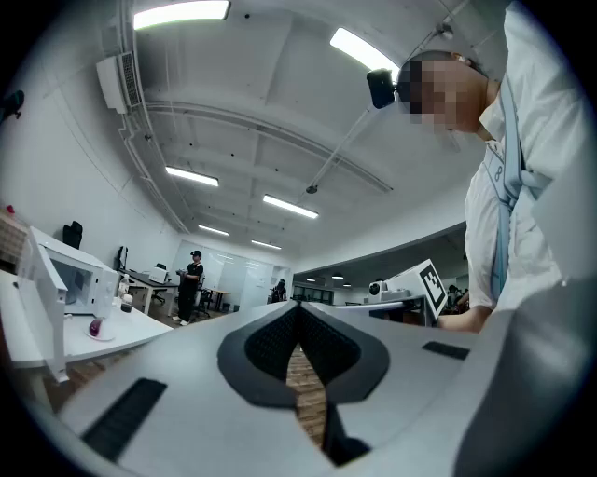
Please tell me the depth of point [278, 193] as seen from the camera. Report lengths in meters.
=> 3.725 meters.
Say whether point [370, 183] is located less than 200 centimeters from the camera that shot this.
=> No.
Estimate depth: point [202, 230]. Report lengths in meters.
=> 5.318 meters.
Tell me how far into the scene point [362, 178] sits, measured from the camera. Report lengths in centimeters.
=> 249.8 centimeters.
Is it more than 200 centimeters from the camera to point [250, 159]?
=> Yes.
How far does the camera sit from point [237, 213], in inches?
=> 200.5 inches.
